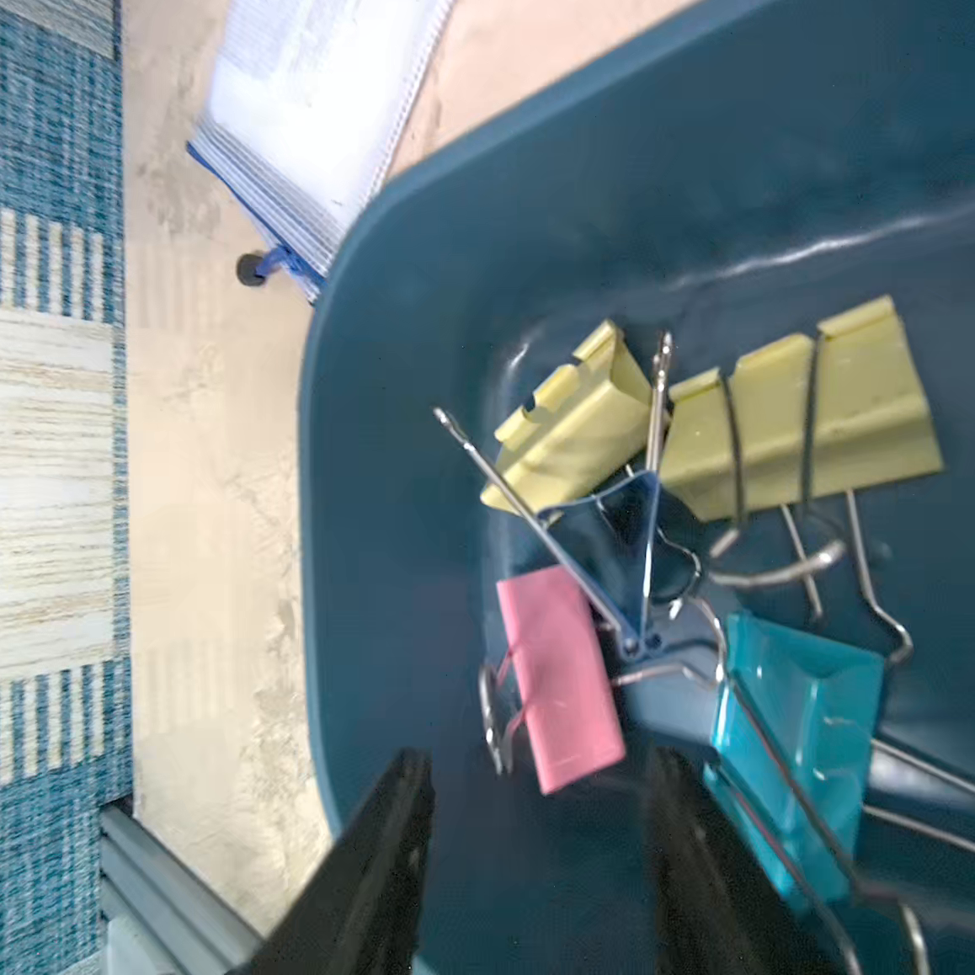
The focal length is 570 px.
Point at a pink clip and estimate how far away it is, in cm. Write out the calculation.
Location: (567, 699)
Edges: (519, 688), (604, 665)
Size in the image = √((604 - 519)² + (688 - 665)²) = 88 px
True size ≈ 2.3 cm
Depth = focal length × true size / size in the image = 570 × 2.3 / 88 = 14.9 cm
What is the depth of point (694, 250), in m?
0.143
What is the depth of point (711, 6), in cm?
8.1
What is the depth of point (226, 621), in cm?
31.8
